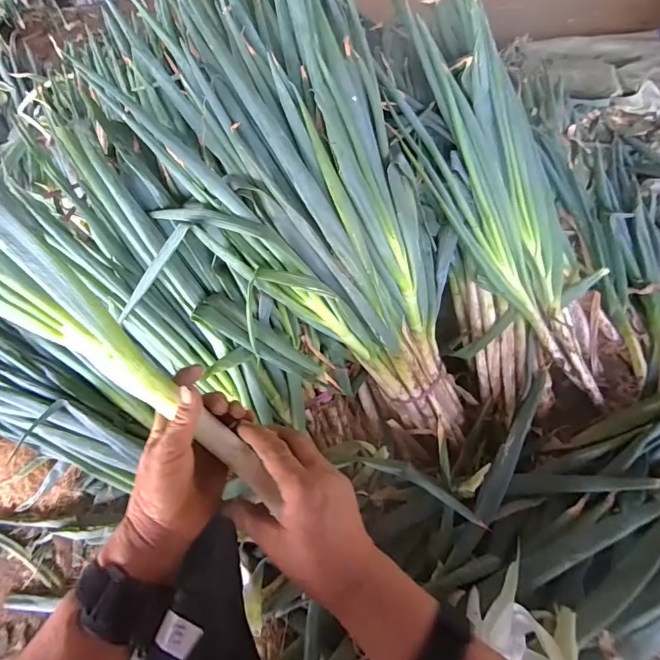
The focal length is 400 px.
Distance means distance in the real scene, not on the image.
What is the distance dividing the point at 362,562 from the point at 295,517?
0.056 metres

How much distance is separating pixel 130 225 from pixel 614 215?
1197 millimetres

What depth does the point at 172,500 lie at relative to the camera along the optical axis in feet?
1.024

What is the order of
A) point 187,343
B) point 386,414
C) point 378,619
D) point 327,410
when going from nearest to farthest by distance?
point 378,619, point 187,343, point 327,410, point 386,414

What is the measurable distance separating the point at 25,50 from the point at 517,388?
1.516 meters

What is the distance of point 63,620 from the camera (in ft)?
0.912

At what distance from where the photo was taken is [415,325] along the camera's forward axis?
0.776m

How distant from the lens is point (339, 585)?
30.1cm

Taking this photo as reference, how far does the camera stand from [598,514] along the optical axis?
2.618 ft

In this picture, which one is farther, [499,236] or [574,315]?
[574,315]

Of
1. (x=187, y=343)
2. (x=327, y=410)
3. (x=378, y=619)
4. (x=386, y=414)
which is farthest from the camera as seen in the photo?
(x=386, y=414)

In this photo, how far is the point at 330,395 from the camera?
0.815 m

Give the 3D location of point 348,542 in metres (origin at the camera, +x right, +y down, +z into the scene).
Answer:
(0.011, 0.149, 0.314)

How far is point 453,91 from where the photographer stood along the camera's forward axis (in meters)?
0.708

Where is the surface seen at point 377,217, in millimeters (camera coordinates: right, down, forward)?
(75, -192, 645)

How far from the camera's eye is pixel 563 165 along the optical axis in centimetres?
104.0

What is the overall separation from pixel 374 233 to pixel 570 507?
0.606 meters

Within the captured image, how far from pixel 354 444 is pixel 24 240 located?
0.692 meters

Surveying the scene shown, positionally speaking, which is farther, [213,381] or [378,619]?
[213,381]

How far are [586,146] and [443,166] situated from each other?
66.8cm

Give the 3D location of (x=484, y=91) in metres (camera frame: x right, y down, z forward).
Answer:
(0.292, -0.461, 0.729)

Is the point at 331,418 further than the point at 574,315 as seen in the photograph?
No

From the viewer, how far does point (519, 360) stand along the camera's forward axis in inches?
36.50
